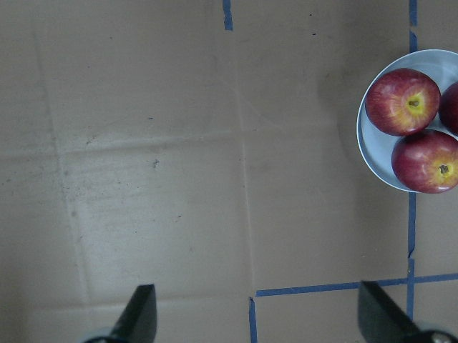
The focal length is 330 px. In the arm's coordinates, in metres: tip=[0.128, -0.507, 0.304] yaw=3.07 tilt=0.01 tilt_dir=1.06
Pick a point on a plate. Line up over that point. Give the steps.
Plate: pixel (438, 63)
Where the gripper would land: (240, 187)
Offset right in the picture ~ 0.256 m
Offset up in the picture ~ 0.159 m
Picture right, in the arm's axes = (cos(yaw), sin(yaw)) = (cos(3.07), sin(3.07)) = (-0.997, 0.072)
Picture up, in the arm's axes = (-sin(yaw), cos(yaw)) = (-0.072, -0.997)
Move = offset right * picture right + offset up * picture up = 0.256 * (-0.997, 0.072) + 0.159 * (-0.072, -0.997) = (-0.267, -0.140) m
Goal = tip + move = (0.128, -0.507) + (-0.267, -0.140) = (-0.139, -0.647) m
Length of the move = sqrt((-0.267)**2 + (-0.140)**2) = 0.301 m
Lined up before moving (within 0.02 m)? 0.301 >= 0.02, so no
